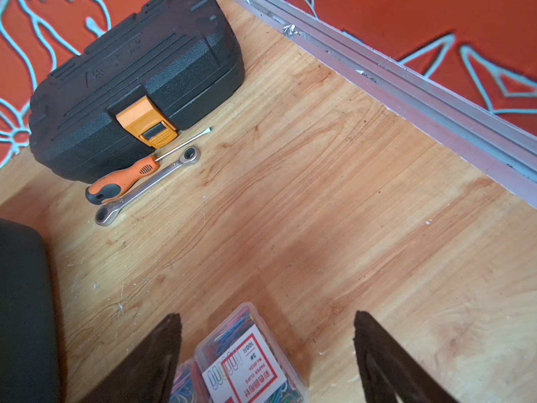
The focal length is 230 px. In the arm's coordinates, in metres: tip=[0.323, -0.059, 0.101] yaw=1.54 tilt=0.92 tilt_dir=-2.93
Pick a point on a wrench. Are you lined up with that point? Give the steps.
Wrench: at (108, 212)
Where the gripper would land if it went straight down: (304, 316)
Error right in the picture ~ -0.212 m
Error up in the picture ~ 0.095 m
Picture right, in the arm's axes = (cos(yaw), sin(yaw)) = (cos(1.54), sin(1.54)) = (0.031, 1.000)
Picture up, in the arm's axes = (-sin(yaw), cos(yaw)) = (-1.000, 0.031)
Move = error right * picture right + error up * picture up = -0.212 * (0.031, 1.000) + 0.095 * (-1.000, 0.031) = (-0.102, -0.209) m
Goal = tip + move = (0.323, -0.059) + (-0.102, -0.209) = (0.221, -0.268) m
Distance to move = sqrt((-0.102)**2 + (-0.209)**2) = 0.233 m
Lined up (within 0.02 m)? 0.233 >= 0.02, so no
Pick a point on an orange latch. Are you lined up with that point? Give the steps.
Orange latch: at (142, 119)
Where the gripper would land if it went straight down: (304, 316)
Error right in the picture ~ -0.145 m
Error up in the picture ~ 0.167 m
Picture right, in the arm's axes = (cos(yaw), sin(yaw)) = (cos(1.54), sin(1.54)) = (0.031, 1.000)
Picture up, in the arm's axes = (-sin(yaw), cos(yaw)) = (-1.000, 0.031)
Move = error right * picture right + error up * picture up = -0.145 * (0.031, 1.000) + 0.167 * (-1.000, 0.031) = (-0.171, -0.140) m
Goal = tip + move = (0.323, -0.059) + (-0.171, -0.140) = (0.152, -0.199) m
Distance to move = sqrt((-0.171)**2 + (-0.140)**2) = 0.221 m
Lined up (within 0.02 m)? 0.221 >= 0.02, so no
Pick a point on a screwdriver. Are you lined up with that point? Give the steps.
Screwdriver: at (115, 183)
Where the gripper would land if it went straight down: (304, 316)
Error right in the picture ~ -0.197 m
Error up in the picture ~ 0.120 m
Picture right, in the arm's axes = (cos(yaw), sin(yaw)) = (cos(1.54), sin(1.54)) = (0.031, 1.000)
Picture up, in the arm's axes = (-sin(yaw), cos(yaw)) = (-1.000, 0.031)
Move = error right * picture right + error up * picture up = -0.197 * (0.031, 1.000) + 0.120 * (-1.000, 0.031) = (-0.126, -0.193) m
Goal = tip + move = (0.323, -0.059) + (-0.126, -0.193) = (0.197, -0.252) m
Distance to move = sqrt((-0.126)**2 + (-0.193)**2) = 0.230 m
Lined up (within 0.02 m)? 0.230 >= 0.02, so no
